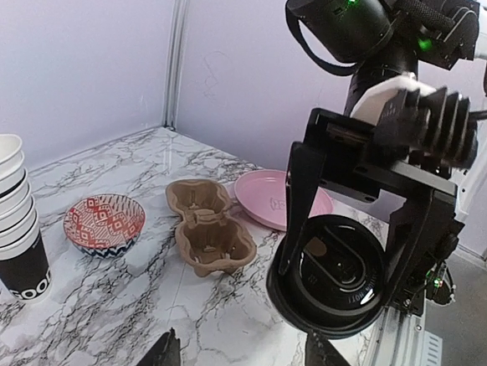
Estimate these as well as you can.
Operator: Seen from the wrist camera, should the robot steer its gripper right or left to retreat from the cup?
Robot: Right.
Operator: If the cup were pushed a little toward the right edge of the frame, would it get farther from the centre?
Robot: No.
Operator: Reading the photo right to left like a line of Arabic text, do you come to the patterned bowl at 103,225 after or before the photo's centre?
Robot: After.
